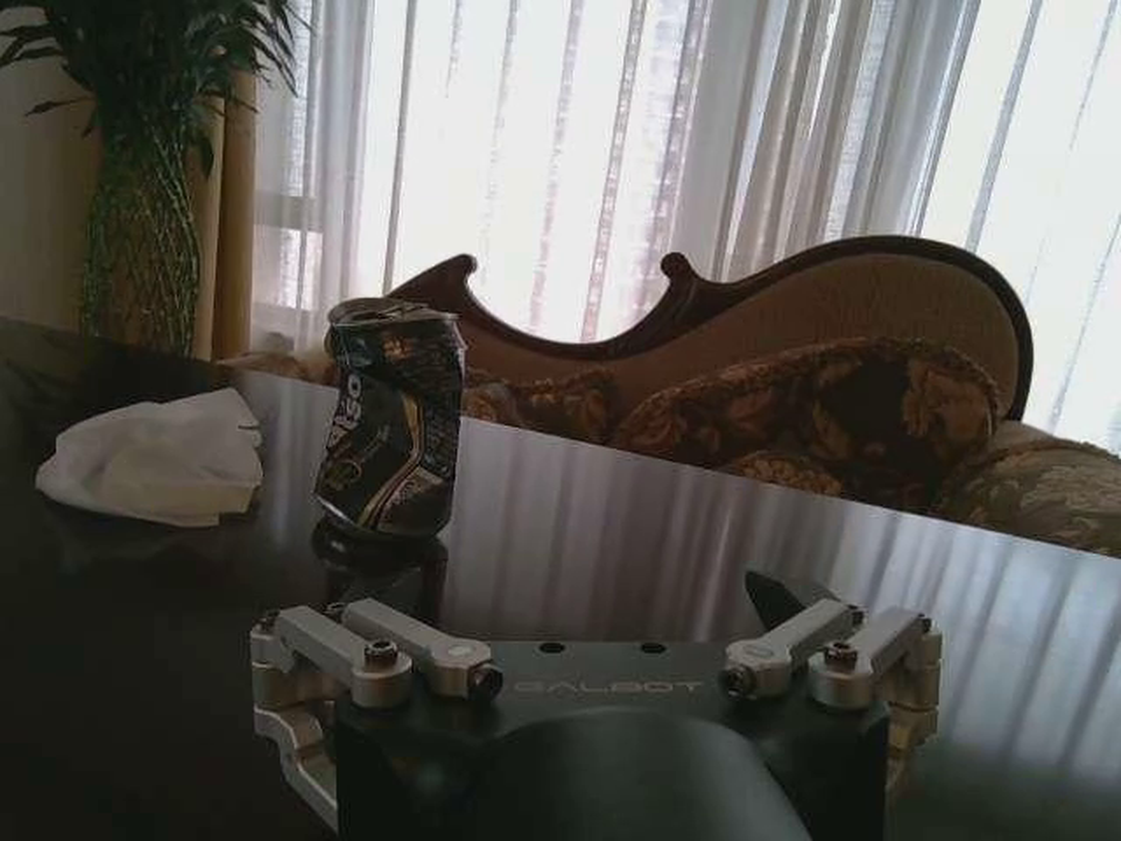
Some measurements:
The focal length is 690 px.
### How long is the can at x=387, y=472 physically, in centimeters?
About 9.8 cm, I think.

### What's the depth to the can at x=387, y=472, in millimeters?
It's roughly 286 mm from the lens.

